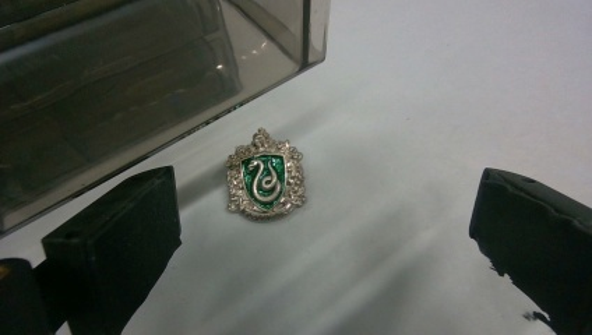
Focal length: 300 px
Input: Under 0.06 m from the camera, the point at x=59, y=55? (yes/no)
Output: No.
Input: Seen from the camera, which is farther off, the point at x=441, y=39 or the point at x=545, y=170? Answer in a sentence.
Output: The point at x=441, y=39 is deeper.
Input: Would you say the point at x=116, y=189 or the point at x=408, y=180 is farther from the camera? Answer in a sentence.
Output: It's the point at x=408, y=180.
